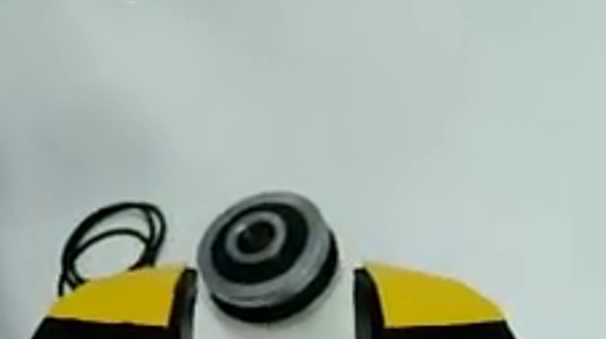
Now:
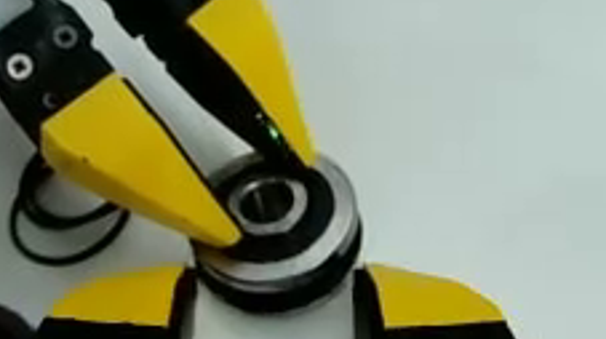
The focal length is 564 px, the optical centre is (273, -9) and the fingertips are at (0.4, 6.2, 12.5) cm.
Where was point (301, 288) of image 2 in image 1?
[295, 297]
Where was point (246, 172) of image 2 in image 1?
[237, 217]
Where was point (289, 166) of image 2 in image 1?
[271, 207]
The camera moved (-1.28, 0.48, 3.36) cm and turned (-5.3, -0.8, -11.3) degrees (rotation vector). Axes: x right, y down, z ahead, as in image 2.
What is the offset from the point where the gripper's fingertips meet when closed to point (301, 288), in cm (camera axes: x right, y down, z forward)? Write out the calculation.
In image 1: (295, 297)
Lens distortion: too large to triangulate
Estimated depth ≈ 11.5 cm
Right of the camera ≈ 0.6 cm
Down from the camera ≈ 6.7 cm
From the fingertips = (right, down, depth) - fingertips = (0.6, 6.7, 11.5) - (0.4, 6.2, 12.5) = (0.2, 0.5, -1.0) cm
Is that point where the fingertips would close? yes
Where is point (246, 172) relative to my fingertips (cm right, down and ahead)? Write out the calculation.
In image 1: (237, 217)
Lens distortion: too large to triangulate
Estimated depth ≈ 13.6 cm
Right of the camera = (x - centre x) * depth / focal length = (246 - 273) * 13.6 / 564 = -0.7 cm
Down from the camera = (y - centre y) * depth / focal length = (172 - (-9)) * 13.6 / 564 = 4.4 cm
From the fingertips = (right, down, depth) - fingertips = (-0.7, 4.4, 13.6) - (0.4, 6.2, 12.5) = (-1.1, -1.8, 1.1) cm
Is that point where the fingertips would close? maybe
